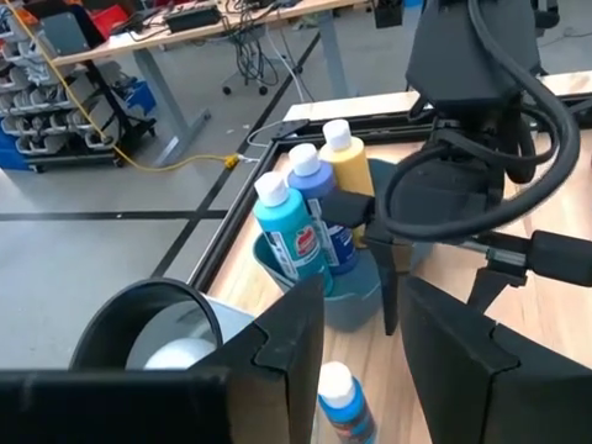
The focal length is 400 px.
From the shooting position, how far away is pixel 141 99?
327.4 centimetres

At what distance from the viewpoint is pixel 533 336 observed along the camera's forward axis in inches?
14.11

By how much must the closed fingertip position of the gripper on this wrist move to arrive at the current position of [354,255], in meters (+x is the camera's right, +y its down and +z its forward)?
(0.052, 0.021, 0.366)

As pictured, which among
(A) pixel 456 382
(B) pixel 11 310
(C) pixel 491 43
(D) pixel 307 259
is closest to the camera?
(A) pixel 456 382

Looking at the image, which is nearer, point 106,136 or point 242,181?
point 242,181

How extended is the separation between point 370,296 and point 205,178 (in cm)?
223.5

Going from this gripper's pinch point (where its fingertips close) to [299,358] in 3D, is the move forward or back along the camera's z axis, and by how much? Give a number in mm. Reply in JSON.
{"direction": "back", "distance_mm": 39}

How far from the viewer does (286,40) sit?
392.5 centimetres

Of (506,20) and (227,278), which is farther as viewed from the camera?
(227,278)

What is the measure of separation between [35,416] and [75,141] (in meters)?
3.375

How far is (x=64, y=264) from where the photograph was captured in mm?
2220

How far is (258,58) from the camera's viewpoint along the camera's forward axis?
335.6 cm

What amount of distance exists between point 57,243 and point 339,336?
2437 millimetres

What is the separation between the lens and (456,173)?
0.224 meters

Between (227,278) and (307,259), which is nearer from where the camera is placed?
(307,259)

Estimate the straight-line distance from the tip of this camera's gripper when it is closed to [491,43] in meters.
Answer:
0.156

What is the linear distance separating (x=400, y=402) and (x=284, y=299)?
12.46 inches

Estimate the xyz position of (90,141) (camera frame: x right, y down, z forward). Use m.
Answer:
(-1.392, -0.549, 2.821)

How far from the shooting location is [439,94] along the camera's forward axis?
0.674 ft

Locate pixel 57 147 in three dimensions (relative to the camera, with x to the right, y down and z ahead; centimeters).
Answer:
(-170.9, -53.6, 299.2)

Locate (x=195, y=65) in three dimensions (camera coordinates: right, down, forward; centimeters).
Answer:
(-103.6, -162.1, 423.9)

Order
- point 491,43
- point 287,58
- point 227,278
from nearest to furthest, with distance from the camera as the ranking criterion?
point 491,43 → point 227,278 → point 287,58

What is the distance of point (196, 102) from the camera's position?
3.446m

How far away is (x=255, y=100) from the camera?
10.488ft

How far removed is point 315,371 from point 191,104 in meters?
3.650

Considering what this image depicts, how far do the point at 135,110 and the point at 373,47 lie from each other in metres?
1.983

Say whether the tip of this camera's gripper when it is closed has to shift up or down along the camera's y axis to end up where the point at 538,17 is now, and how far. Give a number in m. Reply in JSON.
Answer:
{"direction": "up", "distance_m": 0.144}
